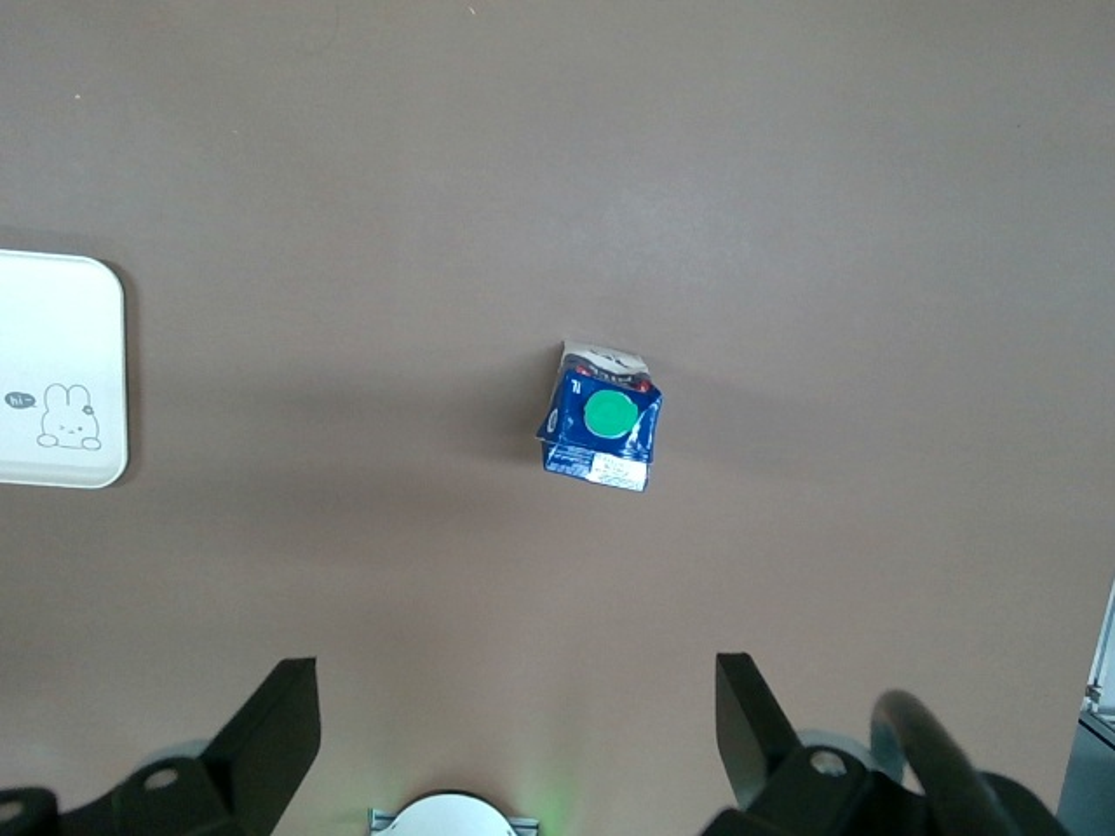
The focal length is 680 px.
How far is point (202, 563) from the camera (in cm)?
66.9
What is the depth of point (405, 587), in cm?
67.9
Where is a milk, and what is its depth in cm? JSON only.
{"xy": [603, 418], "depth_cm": 46.0}
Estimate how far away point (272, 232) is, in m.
0.61
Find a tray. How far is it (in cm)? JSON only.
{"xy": [51, 371], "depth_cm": 62.6}
